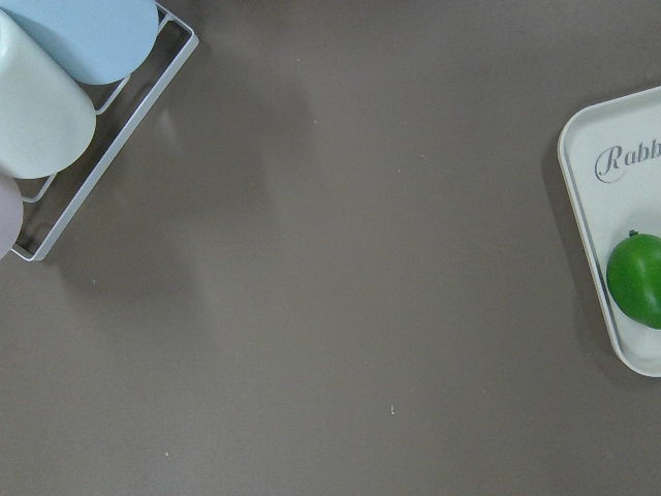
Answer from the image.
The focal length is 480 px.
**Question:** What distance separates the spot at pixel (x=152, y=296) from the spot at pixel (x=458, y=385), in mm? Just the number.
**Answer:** 259

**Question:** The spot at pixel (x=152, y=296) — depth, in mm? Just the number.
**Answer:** 393

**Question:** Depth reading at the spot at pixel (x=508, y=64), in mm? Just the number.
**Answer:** 391

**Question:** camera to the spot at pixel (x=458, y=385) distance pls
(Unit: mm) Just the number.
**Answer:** 390

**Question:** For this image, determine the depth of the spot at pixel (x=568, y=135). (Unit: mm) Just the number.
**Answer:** 384

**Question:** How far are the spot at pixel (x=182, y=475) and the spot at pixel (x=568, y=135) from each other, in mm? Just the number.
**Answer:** 416

